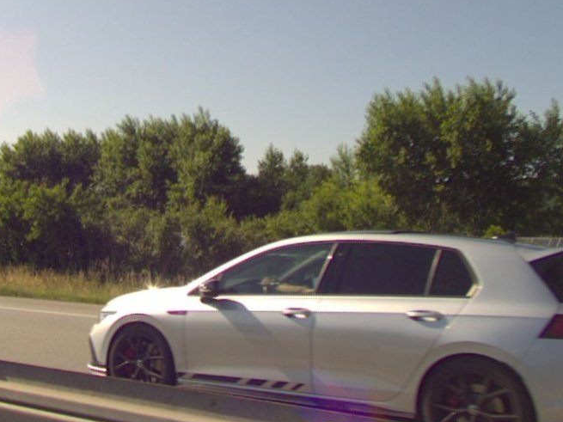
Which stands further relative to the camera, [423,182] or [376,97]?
[376,97]

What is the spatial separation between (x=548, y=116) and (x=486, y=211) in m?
9.40

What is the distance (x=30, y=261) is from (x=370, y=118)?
54321 mm

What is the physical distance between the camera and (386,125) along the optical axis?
7865 centimetres

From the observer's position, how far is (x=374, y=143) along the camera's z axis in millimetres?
80171

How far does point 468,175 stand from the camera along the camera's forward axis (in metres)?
79.3

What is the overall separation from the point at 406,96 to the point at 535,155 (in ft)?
38.6

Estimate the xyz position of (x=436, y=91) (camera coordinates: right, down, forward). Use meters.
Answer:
(12.65, -10.02, 79.71)

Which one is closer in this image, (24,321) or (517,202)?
(24,321)

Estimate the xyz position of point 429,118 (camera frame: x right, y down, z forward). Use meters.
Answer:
(12.16, -7.84, 80.27)

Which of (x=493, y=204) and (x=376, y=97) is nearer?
(x=493, y=204)

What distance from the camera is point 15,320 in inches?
550

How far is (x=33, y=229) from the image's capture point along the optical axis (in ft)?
104

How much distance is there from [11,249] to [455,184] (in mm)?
51164

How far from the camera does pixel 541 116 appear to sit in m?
79.6

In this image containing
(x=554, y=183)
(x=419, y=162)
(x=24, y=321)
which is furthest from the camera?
(x=419, y=162)

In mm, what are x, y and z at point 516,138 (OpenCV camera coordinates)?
(19592, -6173, 82892)

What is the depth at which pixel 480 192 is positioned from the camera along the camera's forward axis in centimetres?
7793

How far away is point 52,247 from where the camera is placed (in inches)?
1248

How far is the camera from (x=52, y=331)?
41.1 feet

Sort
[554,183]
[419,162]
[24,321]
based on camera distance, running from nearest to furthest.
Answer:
1. [24,321]
2. [554,183]
3. [419,162]

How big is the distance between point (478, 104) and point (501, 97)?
421 cm

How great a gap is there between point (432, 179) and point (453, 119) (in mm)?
8798
